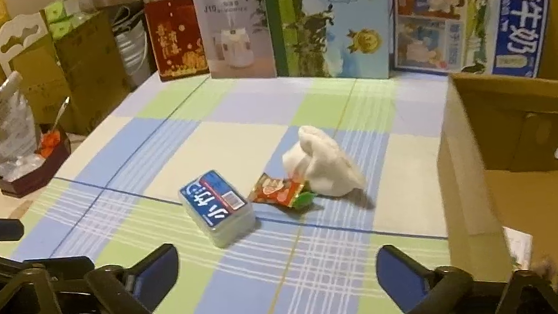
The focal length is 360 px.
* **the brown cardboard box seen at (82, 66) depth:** 109 cm
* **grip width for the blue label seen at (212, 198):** 5 cm
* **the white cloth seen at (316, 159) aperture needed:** 8 cm
